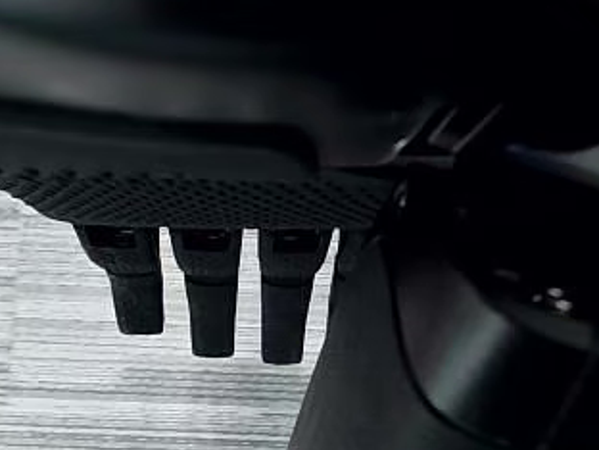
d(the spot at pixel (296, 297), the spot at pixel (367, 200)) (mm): 90
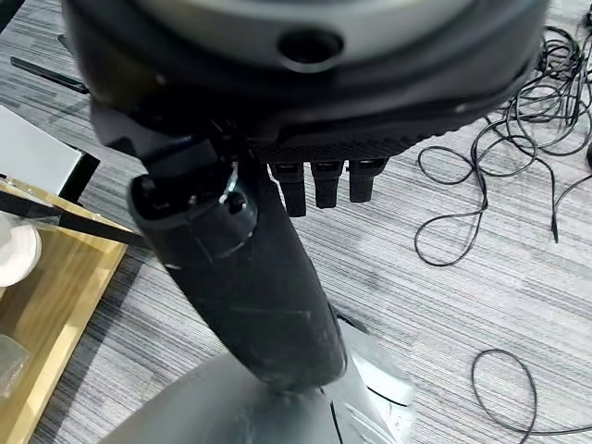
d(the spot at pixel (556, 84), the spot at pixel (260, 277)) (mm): 875
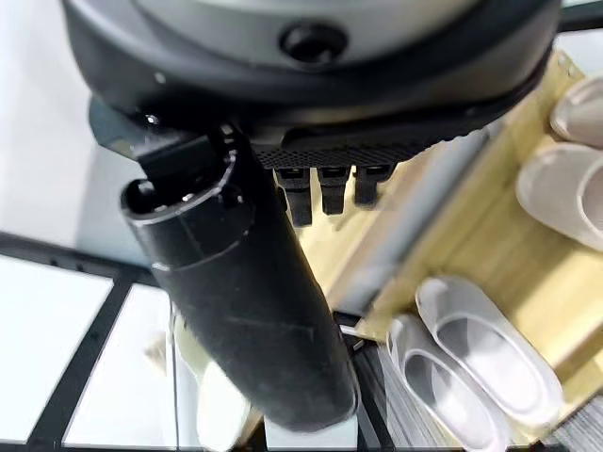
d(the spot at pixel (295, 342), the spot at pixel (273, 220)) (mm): 34
